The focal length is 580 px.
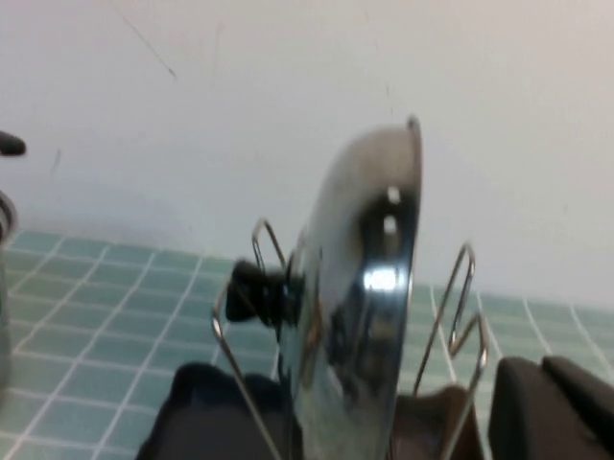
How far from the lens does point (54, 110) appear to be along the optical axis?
0.589 meters

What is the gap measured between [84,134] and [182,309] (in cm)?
21.2

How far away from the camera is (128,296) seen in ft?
1.799

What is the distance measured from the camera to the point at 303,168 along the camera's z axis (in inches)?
23.23

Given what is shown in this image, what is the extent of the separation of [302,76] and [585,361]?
371 millimetres

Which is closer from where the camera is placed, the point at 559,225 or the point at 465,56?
the point at 465,56

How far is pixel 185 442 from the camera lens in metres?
0.384

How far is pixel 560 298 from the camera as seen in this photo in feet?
2.087

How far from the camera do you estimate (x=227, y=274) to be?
613 millimetres

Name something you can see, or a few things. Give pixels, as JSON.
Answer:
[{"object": "pot lid", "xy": [360, 288]}]

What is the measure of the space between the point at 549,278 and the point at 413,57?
0.280 metres

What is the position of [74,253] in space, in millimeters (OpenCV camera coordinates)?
(-241, 11, 613)

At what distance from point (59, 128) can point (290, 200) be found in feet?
0.807

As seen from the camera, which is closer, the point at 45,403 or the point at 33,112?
the point at 45,403

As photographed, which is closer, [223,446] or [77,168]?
[223,446]

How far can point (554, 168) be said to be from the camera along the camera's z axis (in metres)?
0.564

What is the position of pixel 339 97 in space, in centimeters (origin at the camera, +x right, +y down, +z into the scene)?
(3.2, -13.7, 55.0)

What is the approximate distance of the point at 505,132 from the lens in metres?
0.550
